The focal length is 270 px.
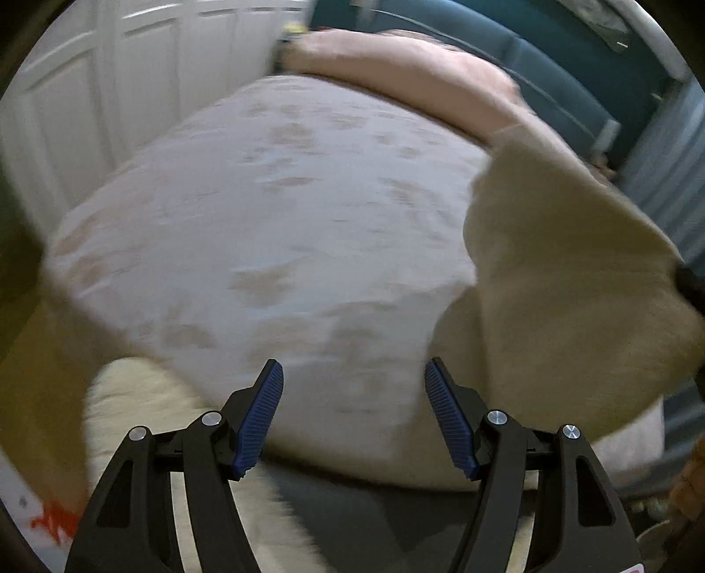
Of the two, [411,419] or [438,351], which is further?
[438,351]

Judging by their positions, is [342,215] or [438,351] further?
[342,215]

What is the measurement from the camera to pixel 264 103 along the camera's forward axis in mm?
473

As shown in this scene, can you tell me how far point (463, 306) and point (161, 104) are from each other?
1.29 m

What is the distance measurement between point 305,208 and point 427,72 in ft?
2.30

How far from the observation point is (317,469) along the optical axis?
204 millimetres

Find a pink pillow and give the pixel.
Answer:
[397, 62]

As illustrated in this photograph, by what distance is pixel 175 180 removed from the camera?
0.970 ft

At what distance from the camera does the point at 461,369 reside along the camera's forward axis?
290 mm

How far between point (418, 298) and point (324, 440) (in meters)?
0.20

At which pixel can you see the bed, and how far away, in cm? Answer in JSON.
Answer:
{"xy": [287, 221], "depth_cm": 32.0}

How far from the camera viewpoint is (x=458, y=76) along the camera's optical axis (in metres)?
0.61

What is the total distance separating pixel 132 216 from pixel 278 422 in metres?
0.31

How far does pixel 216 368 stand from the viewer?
21.5 cm

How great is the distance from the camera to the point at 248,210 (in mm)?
309

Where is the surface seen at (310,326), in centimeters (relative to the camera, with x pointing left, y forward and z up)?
(4.3, 26.1, -3.0)

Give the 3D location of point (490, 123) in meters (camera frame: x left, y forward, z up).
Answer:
(-0.440, 0.674, 0.559)

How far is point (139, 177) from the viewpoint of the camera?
0.28 metres

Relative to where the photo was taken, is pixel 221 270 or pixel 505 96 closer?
pixel 221 270
